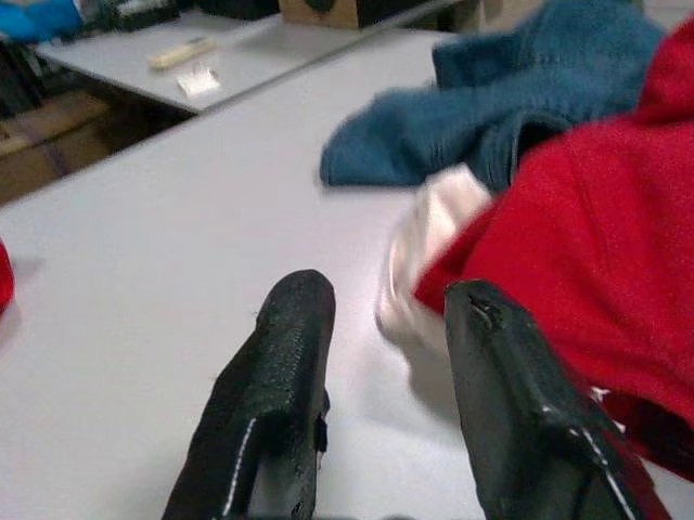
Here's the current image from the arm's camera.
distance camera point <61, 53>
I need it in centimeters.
96.0
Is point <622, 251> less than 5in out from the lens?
No.
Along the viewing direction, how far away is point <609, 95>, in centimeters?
26.5
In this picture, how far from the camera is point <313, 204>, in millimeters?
387
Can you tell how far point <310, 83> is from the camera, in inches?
23.9
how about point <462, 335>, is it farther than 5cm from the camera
Yes.
